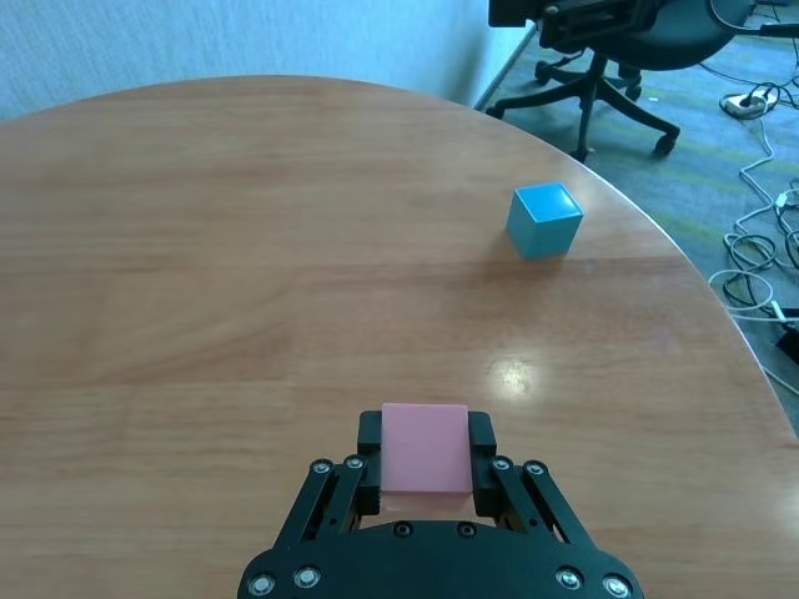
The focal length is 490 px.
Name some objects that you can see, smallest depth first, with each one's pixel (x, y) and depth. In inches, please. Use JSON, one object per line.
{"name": "blue cube", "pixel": [543, 220], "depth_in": 10.7}
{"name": "black office chair", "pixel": [683, 34], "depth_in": 46.2}
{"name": "black cable", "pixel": [763, 245], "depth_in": 54.6}
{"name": "black cable", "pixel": [790, 235], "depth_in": 55.5}
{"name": "power strip", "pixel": [760, 102], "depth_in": 72.5}

